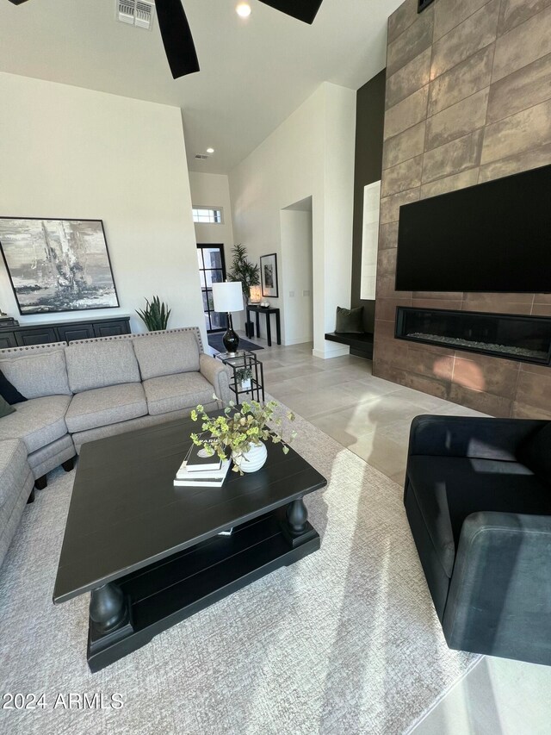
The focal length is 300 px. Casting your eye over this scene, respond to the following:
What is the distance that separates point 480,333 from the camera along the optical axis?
294cm

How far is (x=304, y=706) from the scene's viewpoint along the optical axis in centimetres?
99

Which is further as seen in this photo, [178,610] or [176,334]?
[176,334]

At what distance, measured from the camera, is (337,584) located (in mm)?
1373

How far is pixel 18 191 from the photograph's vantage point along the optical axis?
3.85 meters

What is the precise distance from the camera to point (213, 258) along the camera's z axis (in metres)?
7.90

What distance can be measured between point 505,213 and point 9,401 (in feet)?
14.3

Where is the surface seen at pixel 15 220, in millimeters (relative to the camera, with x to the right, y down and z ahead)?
(-3363, -1908, 3844)

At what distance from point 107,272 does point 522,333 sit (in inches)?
201

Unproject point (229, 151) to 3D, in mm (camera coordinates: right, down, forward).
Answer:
(-955, -4482, 6152)

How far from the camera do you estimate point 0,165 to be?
12.2ft

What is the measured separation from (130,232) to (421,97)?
4.02 m

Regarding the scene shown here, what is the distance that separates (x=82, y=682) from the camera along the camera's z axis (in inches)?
42.4

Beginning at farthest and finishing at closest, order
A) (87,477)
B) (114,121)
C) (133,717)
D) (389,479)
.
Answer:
(114,121)
(389,479)
(87,477)
(133,717)

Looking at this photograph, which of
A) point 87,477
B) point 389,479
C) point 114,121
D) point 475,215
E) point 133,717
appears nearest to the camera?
point 133,717

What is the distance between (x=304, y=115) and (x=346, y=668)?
20.2 feet

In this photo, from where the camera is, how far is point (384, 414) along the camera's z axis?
3.02 m

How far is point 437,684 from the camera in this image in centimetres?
103

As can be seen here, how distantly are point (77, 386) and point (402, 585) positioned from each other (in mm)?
2781

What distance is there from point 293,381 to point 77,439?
2.57m

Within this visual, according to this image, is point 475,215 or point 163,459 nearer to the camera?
point 163,459

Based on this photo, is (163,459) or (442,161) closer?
(163,459)

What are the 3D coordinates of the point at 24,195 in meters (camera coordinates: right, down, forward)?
(-3.28, -2.25, 3.88)
